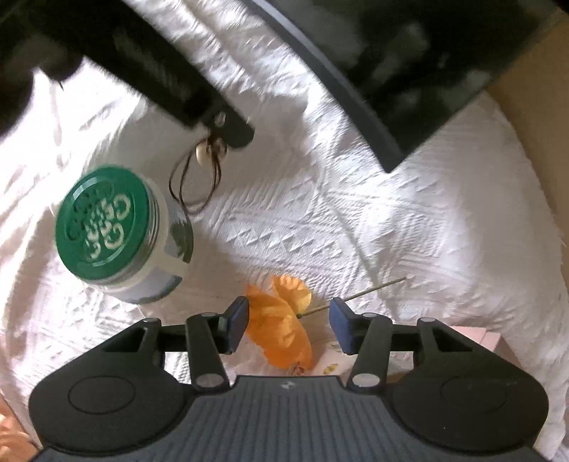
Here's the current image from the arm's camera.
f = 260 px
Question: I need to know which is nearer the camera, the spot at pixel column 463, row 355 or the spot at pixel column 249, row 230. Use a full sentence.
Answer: Of the two, the spot at pixel column 463, row 355 and the spot at pixel column 249, row 230, the one nearest the camera is the spot at pixel column 463, row 355.

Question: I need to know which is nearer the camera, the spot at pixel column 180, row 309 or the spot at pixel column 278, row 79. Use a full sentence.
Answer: Of the two, the spot at pixel column 180, row 309 and the spot at pixel column 278, row 79, the one nearest the camera is the spot at pixel column 180, row 309.

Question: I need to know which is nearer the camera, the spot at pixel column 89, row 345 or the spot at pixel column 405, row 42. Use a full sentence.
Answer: Of the two, the spot at pixel column 89, row 345 and the spot at pixel column 405, row 42, the one nearest the camera is the spot at pixel column 405, row 42.

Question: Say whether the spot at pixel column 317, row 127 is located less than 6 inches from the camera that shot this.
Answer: nope

